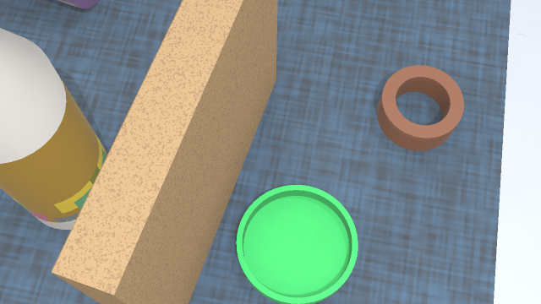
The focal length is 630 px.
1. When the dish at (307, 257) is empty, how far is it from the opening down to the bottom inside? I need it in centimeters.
1 cm
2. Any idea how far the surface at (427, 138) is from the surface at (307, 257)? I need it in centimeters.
10 cm
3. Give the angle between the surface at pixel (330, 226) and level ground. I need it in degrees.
0 degrees
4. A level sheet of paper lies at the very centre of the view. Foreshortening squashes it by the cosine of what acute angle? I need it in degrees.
23 degrees
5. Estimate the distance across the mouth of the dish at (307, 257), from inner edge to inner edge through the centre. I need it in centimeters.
6 cm
